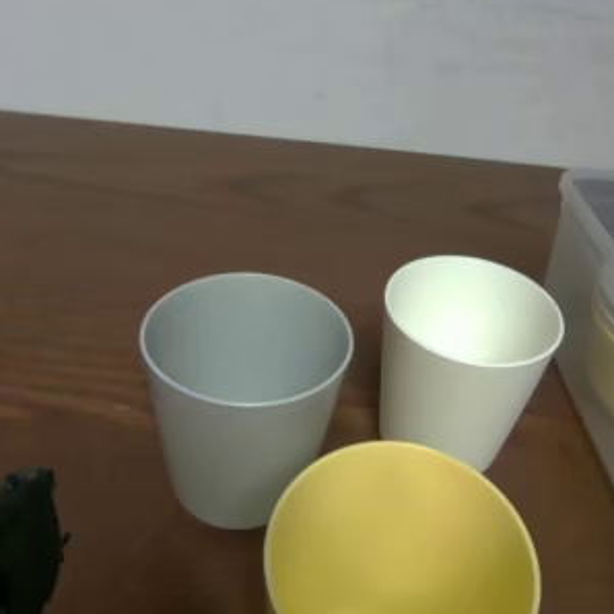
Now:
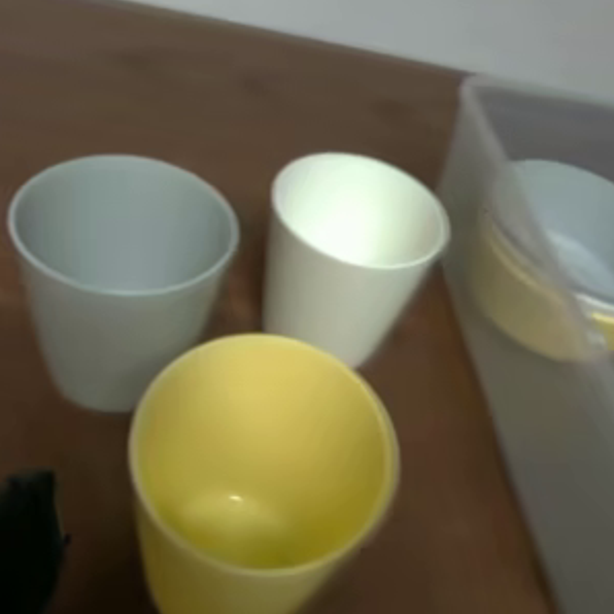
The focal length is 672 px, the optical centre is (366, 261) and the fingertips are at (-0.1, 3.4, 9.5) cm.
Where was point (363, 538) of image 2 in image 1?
out of view
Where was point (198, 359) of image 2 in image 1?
[326, 469]
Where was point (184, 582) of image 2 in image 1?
out of view
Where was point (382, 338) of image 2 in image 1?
[504, 440]
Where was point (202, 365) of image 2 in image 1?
[330, 476]
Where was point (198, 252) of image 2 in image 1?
[316, 361]
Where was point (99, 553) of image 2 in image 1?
out of view
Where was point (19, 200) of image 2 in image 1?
[148, 321]
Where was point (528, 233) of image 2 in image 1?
out of view
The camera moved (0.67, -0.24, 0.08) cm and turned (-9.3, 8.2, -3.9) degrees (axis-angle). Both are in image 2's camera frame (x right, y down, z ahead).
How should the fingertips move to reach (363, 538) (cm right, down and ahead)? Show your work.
In image 1: out of view, so can't triangulate
Estimated depth ≈ 18.1 cm
Right of the camera = (x − centre x) × depth ÷ focal length = (363 − 366) × 18.1 ÷ 672 = -0.1 cm
Down from the camera = (y − centre y) × depth ÷ focal length = (538 − 261) × 18.1 ÷ 672 = 7.5 cm
Offset = (right, down, depth) − fingertips = (-0.1, 7.5, 18.1) − (-0.1, 3.4, 9.5) = (0.0, 4.1, 8.6) cm
Is that point where the fingertips would close? no
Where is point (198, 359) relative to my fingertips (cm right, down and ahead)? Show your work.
In image 1: (326, 469)
Lens distortion: small
Without the rotation = (326, 469) rotated by (9.3, -8.2, 3.9) degrees = (221, 351)
Disparity in x = 221 − 198 = 23 px
Pixels from centre = 221 − 366 = -145 px
Depth = (focal length × move right − pixels from centre × move ahead) ÷ disparity = (672 × 0.67 − (-145) × 0.08) ÷ 23 = (450.24 − (-11.6)) ÷ 23 = 461.84 ÷ 23 = 20.1 cm
Right of the camera = (x − centre x) × depth ÷ focal length = (198 − 366) × 20.1 ÷ 672 = -5.0 cm
Down from the camera = (y − centre y) × depth ÷ focal length = (359 − 261) × 20.1 ÷ 672 = 2.9 cm
Offset = (right, down, depth) − fingertips = (-5.0, 2.9, 20.1) − (-0.1, 3.4, 9.5) = (-4.9, -0.5, 10.6) cm
Is that point where the fingertips would close? no
